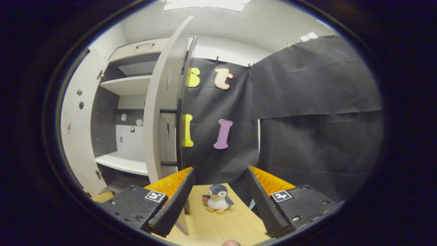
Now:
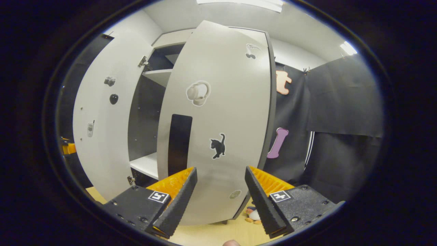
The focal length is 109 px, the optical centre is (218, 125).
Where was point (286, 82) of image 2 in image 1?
[227, 78]
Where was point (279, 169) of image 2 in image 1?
[232, 159]
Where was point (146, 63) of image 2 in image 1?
[103, 75]
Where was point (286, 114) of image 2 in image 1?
[228, 107]
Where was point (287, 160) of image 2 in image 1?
[239, 149]
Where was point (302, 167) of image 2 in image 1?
[256, 154]
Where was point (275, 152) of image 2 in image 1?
[222, 143]
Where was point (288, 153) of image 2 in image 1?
[238, 142]
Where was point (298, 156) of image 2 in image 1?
[249, 144]
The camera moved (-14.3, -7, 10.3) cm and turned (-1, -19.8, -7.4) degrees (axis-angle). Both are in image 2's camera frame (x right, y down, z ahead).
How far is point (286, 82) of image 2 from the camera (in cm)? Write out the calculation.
Match in image 1: (227, 78)
Lens distortion: too large to triangulate
Depth: about 79.7 cm
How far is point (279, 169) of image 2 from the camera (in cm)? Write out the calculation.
Match in image 1: (232, 159)
Lens distortion: too large to triangulate
Depth: about 81.0 cm
